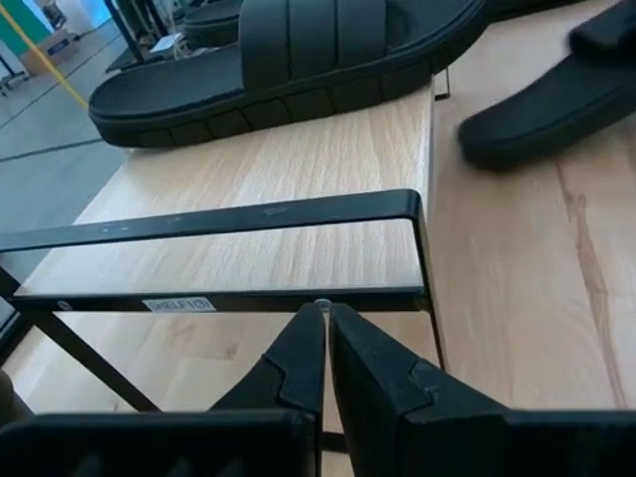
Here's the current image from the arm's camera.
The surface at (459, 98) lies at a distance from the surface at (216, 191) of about 378 mm.
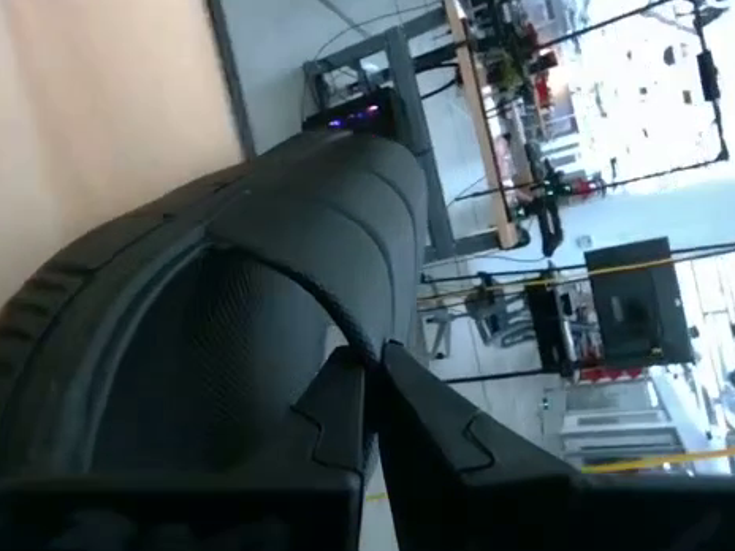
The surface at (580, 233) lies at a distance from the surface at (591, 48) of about 1192 mm.
